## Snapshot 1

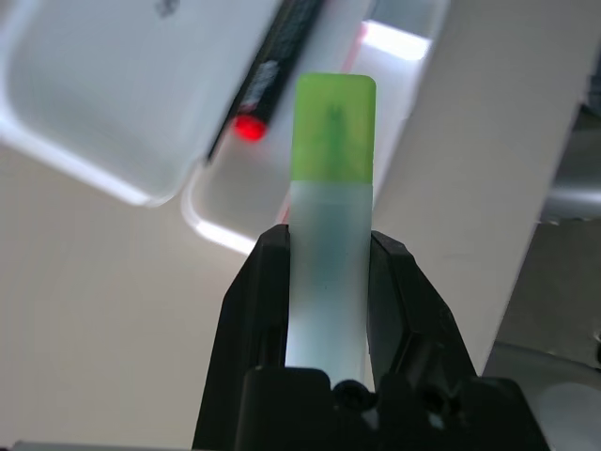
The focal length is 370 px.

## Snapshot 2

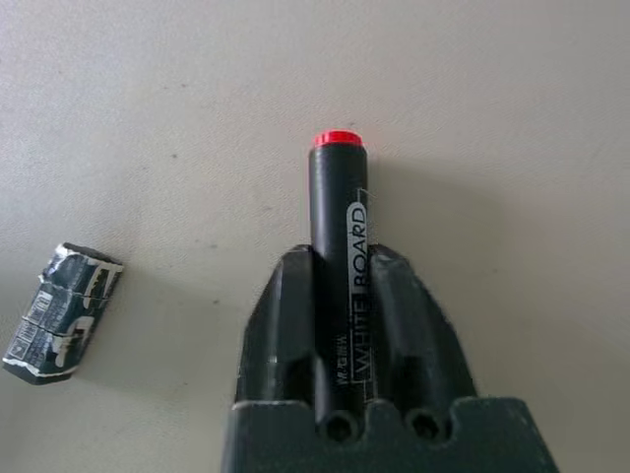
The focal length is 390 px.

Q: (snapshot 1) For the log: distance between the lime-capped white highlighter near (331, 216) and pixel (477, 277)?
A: 11.8 cm.
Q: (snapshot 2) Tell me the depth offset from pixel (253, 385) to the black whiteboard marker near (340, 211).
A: 3.9 cm.
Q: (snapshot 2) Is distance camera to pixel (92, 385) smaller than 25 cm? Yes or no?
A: Yes.
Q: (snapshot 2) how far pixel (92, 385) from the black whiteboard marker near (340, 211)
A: 10.0 cm.
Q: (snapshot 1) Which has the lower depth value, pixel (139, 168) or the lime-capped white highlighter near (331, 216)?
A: The lime-capped white highlighter near (331, 216).
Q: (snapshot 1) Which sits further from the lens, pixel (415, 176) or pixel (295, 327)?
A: Pixel (415, 176).
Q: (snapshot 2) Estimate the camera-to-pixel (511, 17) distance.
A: 13.7 cm.
